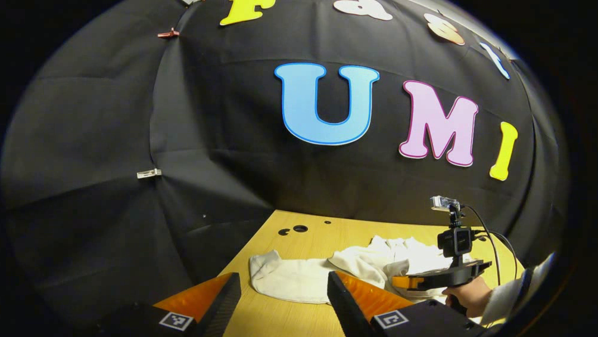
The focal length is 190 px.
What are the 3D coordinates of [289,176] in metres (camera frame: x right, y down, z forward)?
(-0.034, 0.032, 0.697)

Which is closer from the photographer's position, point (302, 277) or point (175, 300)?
point (175, 300)

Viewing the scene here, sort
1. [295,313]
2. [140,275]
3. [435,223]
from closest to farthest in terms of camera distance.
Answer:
[295,313]
[140,275]
[435,223]

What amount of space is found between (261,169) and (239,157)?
99 millimetres

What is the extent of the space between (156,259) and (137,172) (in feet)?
1.25

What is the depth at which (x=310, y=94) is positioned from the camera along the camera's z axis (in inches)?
22.68

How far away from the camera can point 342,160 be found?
2.094ft

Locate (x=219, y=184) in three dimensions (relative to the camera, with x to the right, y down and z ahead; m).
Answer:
(-0.306, 0.063, 0.686)

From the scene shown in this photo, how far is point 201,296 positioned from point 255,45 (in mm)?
771

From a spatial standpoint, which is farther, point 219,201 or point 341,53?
point 219,201

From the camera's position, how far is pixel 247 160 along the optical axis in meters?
0.69

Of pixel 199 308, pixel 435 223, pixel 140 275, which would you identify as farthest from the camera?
pixel 435 223

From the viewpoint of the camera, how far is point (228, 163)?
0.69 metres

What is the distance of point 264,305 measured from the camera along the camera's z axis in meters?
0.29

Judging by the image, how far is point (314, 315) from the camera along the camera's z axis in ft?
0.87

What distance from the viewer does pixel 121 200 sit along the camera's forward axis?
0.40 meters

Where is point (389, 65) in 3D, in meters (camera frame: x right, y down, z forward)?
(0.316, -0.410, 0.512)

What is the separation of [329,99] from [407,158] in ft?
1.12

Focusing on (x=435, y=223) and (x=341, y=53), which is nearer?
(x=341, y=53)

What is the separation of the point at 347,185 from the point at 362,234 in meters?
0.21

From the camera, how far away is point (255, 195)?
0.75 m

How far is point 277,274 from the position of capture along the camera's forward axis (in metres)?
0.40

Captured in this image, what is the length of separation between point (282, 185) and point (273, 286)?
433 mm
